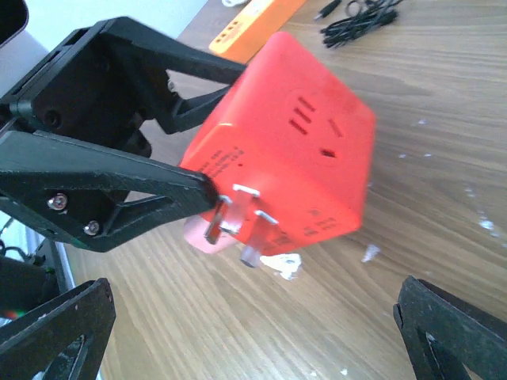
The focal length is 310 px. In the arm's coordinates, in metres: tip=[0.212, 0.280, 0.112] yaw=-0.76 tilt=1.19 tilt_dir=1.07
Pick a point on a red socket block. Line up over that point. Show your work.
Red socket block: pixel (283, 146)
Going straight down, the gripper lands at: (360, 350)
Gap right in the picture ≈ 0.024 m (as if seen from straight overhead; perspective puts the point's pixel left of the landing spot)
Gap up in the picture ≈ 0.036 m
Picture right, in the arm's axes = (cos(yaw), sin(yaw)) = (cos(-0.76), sin(-0.76)) = (0.725, -0.689)
Picture up, in the arm's axes = (-sin(yaw), cos(yaw)) = (0.689, 0.725)
Move = gap right × picture right + gap up × picture up = 0.024 × (0.725, -0.689) + 0.036 × (0.689, 0.725) = (0.042, 0.010) m
Target = tip + move = (0.212, 0.280) + (0.042, 0.010) = (0.254, 0.290) m
Length of the move = √(0.042² + 0.010²) = 0.043 m
Lined up before moving (within 0.02 m)? 0.043 ≥ 0.02, so no
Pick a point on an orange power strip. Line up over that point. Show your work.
Orange power strip: pixel (247, 33)
Going straight down, the gripper lands at: (360, 350)
Gap right in the picture ≈ -0.051 m
Gap up in the picture ≈ 0.342 m
Picture right, in the arm's axes = (cos(yaw), sin(yaw)) = (cos(-0.76), sin(-0.76)) = (0.725, -0.689)
Picture up, in the arm's axes = (-sin(yaw), cos(yaw)) = (0.689, 0.725)
Move = gap right × picture right + gap up × picture up = -0.051 × (0.725, -0.689) + 0.342 × (0.689, 0.725) = (0.199, 0.283) m
Target = tip + move = (0.212, 0.280) + (0.199, 0.283) = (0.411, 0.563) m
Length of the move = √(0.199² + 0.283²) = 0.346 m
Lined up before moving (within 0.02 m)? 0.346 ≥ 0.02, so no
